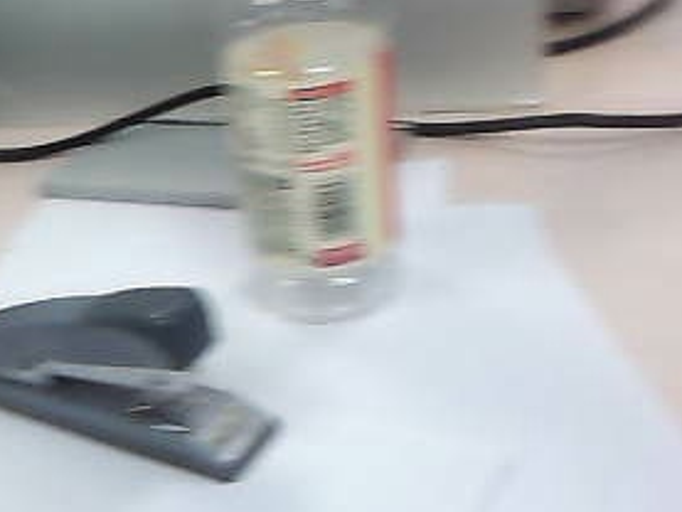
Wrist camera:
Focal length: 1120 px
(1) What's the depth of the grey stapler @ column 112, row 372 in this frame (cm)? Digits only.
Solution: 38.8
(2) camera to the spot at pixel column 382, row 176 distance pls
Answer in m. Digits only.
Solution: 0.438
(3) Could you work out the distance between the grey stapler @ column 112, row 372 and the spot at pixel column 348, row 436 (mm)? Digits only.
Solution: 85
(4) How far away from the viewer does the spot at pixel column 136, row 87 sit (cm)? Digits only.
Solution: 65.0
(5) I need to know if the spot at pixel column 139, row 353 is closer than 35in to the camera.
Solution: Yep.
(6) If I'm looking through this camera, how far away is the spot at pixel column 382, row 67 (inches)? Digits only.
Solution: 16.6
